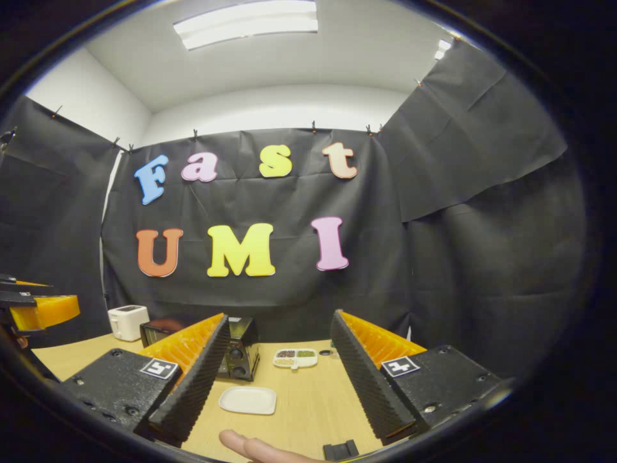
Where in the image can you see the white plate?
(248, 400)

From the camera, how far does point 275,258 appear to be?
1.002 metres

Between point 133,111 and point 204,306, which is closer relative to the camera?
point 204,306

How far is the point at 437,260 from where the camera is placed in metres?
0.830

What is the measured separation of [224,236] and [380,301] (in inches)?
36.00

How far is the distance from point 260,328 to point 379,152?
1393 mm

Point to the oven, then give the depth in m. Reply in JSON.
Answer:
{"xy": [241, 347], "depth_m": 0.441}

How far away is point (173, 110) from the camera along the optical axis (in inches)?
59.20

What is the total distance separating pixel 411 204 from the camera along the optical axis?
1.024 meters

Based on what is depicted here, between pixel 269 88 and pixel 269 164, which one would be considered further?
pixel 269 88

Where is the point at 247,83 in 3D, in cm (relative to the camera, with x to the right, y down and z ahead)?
(-58.4, -188.0, 162.3)

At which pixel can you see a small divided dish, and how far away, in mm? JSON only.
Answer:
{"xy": [295, 357], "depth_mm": 629}

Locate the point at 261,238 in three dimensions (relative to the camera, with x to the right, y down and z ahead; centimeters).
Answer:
(-23.5, 4.3, 102.3)

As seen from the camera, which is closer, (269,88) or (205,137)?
(205,137)

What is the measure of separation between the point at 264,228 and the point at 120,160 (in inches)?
49.48

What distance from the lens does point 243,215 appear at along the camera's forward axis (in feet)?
3.435

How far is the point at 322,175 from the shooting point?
115.2cm

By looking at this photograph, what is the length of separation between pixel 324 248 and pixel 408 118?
1017mm

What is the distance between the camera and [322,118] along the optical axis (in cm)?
154.4

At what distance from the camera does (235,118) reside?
149.2 cm
